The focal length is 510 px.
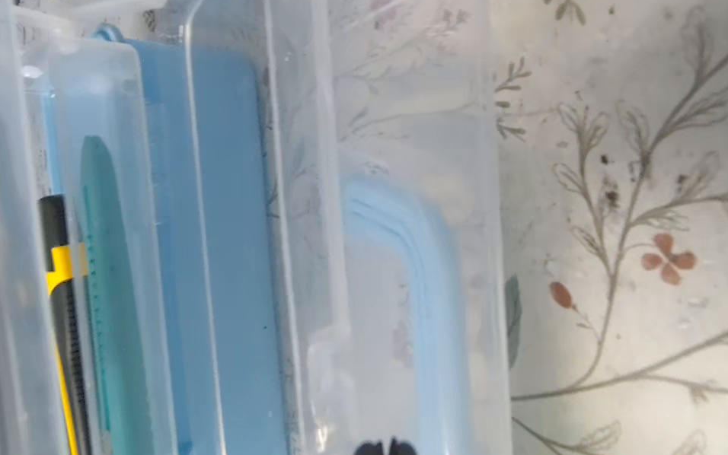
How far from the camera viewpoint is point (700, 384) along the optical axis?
0.422ft

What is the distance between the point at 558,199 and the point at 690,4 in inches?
2.29

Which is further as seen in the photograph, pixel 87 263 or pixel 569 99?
pixel 87 263

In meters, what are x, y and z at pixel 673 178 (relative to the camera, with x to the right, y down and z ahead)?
(0.078, -0.012, 0.124)

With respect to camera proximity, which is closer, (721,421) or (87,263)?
(721,421)

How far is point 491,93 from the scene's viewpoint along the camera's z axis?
160mm

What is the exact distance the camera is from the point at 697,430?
13.1 centimetres

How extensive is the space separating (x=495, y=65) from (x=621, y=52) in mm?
40

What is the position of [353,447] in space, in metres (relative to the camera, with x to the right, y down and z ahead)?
(-0.003, 0.061, 0.159)

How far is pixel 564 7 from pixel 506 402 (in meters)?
0.116

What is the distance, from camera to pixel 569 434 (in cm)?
16.0

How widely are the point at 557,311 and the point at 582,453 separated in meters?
0.040

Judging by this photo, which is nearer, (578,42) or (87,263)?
(578,42)

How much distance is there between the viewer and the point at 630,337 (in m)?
0.140

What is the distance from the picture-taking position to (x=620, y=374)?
14.4 cm

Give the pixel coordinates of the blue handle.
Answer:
(426, 288)

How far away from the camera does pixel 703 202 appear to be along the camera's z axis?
121 millimetres

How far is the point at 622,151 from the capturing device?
0.133 meters
